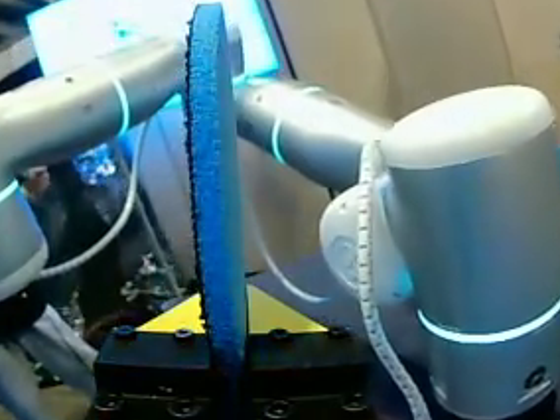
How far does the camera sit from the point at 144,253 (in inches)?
88.70

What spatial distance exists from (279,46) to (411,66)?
88.9cm

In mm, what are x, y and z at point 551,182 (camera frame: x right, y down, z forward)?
(128, -7, 165)

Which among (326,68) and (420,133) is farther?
(326,68)

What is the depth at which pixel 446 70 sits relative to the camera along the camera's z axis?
225.4 centimetres

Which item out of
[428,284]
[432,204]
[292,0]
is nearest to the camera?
[432,204]

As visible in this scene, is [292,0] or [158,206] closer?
[292,0]

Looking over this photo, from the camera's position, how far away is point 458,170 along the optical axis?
0.166 m

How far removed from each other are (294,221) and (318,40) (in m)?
0.928

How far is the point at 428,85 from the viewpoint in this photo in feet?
7.510

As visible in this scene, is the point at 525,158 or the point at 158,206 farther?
the point at 158,206

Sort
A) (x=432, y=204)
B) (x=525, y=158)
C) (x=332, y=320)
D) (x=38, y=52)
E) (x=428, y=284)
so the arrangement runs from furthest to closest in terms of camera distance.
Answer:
1. (x=38, y=52)
2. (x=332, y=320)
3. (x=428, y=284)
4. (x=432, y=204)
5. (x=525, y=158)

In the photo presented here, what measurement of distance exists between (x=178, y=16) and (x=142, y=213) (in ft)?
3.502

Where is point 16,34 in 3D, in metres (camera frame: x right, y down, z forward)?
(-3.466, -2.210, 4.312)

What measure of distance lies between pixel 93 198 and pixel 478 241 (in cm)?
226.4

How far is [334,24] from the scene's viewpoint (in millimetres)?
1995

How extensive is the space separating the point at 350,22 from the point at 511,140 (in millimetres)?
2155

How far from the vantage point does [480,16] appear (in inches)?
84.26

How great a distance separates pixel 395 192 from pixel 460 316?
2.91 inches

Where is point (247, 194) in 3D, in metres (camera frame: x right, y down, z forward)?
(-0.162, -0.078, 2.080)

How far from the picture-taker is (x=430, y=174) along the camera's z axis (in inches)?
6.85

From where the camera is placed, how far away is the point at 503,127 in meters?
0.159

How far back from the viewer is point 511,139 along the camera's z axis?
15.7cm
